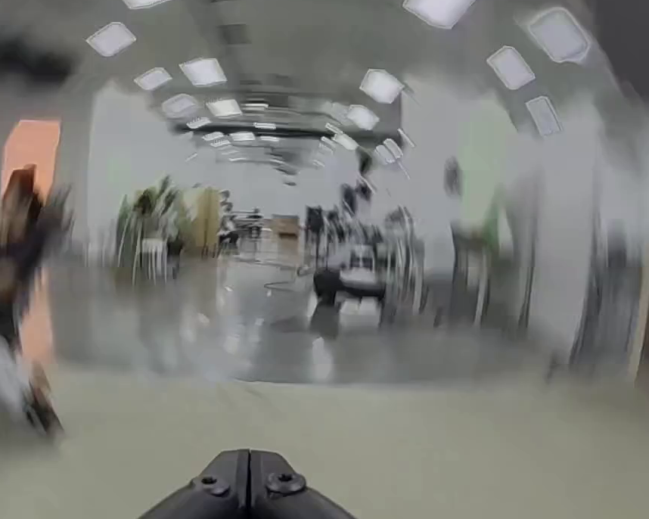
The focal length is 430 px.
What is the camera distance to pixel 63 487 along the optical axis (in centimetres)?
49.2

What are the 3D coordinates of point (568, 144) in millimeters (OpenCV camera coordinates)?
(1808, -830, 2791)

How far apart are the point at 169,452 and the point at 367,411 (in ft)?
1.25

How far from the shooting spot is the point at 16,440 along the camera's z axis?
0.59m

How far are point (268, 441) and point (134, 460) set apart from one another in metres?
0.23

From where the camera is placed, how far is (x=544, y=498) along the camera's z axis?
0.49 metres

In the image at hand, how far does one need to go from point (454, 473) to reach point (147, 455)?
0.49 meters

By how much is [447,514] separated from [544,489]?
15.5 centimetres

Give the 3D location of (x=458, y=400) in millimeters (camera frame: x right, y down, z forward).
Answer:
(285, 288, 841)

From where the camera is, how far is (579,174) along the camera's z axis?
2661 millimetres

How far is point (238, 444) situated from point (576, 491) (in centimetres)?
53.8

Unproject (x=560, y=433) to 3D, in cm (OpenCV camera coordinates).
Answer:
(43.2, 30.1, 66.4)

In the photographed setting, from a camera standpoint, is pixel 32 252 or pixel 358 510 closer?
pixel 358 510

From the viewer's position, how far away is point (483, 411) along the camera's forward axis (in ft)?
2.57

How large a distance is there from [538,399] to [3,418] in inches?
39.79

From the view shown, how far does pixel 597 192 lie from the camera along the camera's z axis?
7.987ft

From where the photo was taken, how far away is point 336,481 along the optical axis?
0.57 m

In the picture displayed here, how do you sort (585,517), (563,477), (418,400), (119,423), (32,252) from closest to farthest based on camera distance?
(585,517) → (563,477) → (119,423) → (418,400) → (32,252)

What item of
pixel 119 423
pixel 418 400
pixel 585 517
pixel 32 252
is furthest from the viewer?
pixel 32 252

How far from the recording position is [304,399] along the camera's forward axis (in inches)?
33.91

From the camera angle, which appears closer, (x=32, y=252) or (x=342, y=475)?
(x=342, y=475)

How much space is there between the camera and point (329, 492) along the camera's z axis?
545 millimetres

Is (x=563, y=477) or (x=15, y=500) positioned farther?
(x=563, y=477)
